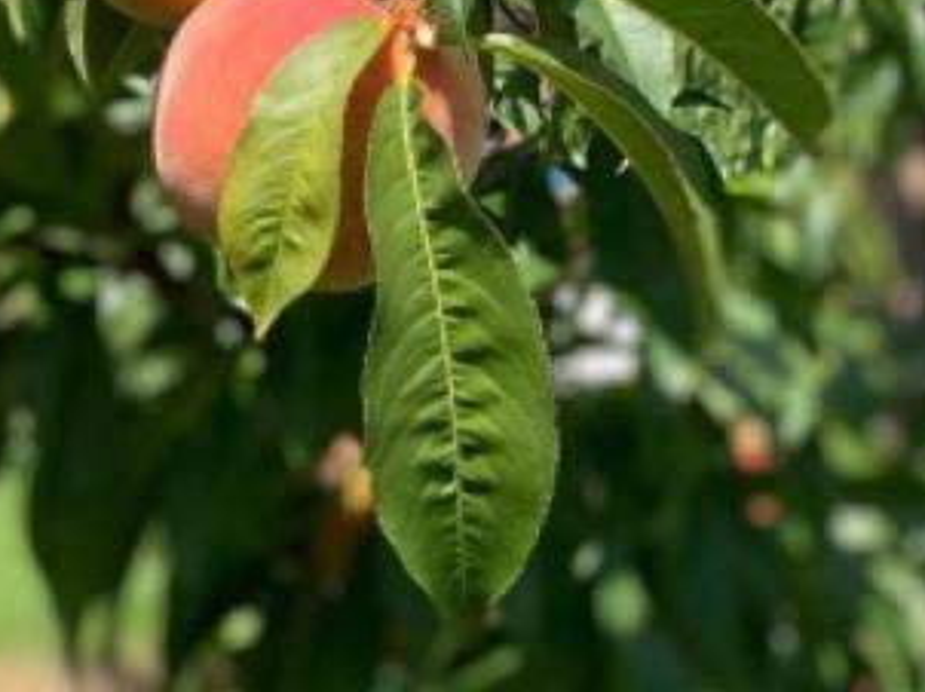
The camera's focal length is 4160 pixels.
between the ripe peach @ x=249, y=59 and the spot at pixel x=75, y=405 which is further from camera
the spot at pixel x=75, y=405
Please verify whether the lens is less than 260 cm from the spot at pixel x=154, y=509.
yes
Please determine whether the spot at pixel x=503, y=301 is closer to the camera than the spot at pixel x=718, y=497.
yes
